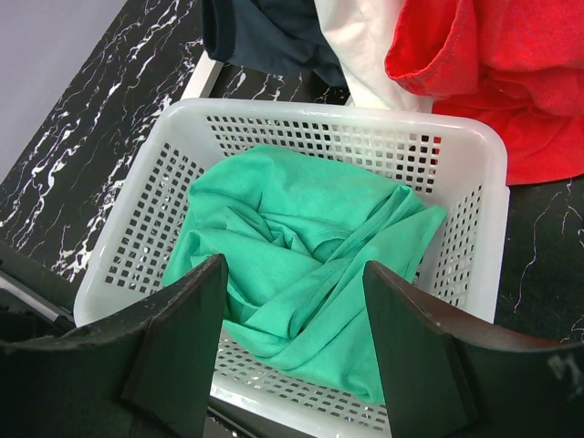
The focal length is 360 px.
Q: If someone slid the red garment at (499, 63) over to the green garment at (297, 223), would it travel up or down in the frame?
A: down
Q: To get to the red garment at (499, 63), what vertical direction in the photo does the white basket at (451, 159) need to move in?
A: up
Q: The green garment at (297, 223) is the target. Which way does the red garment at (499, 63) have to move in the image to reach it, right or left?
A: left
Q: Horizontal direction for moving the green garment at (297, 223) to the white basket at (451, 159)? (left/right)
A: right
